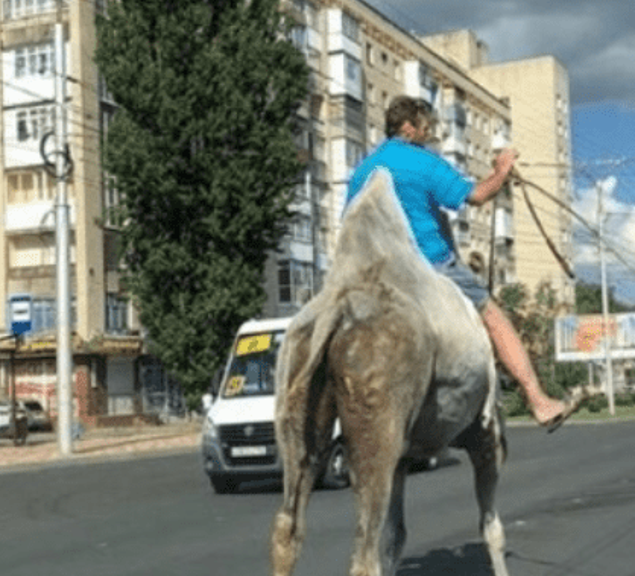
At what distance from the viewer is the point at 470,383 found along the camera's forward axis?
591 centimetres

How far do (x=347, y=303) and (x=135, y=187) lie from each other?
1440 inches

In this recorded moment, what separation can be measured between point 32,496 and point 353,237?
44.9 feet

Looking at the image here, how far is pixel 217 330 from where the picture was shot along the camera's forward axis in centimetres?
4145

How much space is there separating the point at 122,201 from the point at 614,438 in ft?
60.2

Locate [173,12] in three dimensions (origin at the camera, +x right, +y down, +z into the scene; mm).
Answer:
(-4467, -8549, 41478)

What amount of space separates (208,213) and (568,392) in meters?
35.0

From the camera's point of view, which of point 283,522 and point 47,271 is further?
point 47,271

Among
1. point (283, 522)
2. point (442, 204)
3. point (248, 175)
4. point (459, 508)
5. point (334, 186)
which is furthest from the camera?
point (334, 186)

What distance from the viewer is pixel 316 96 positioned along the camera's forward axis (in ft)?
237

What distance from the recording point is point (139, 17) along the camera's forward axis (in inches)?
1630

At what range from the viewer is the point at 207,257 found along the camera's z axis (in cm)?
4163

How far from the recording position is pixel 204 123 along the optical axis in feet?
134

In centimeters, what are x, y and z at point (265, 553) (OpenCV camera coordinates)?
(-39, 201, 1030)

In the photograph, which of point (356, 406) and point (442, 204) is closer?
point (356, 406)

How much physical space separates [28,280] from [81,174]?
5.07 m

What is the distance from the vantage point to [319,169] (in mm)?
72503

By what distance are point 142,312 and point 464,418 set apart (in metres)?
36.6

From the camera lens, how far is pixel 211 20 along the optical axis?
1643 inches

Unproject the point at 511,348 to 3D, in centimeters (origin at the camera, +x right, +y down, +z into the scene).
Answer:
(94, 30, 652)

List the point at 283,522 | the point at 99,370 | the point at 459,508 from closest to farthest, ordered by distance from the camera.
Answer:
the point at 283,522 < the point at 459,508 < the point at 99,370

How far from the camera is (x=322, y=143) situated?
73.1 metres
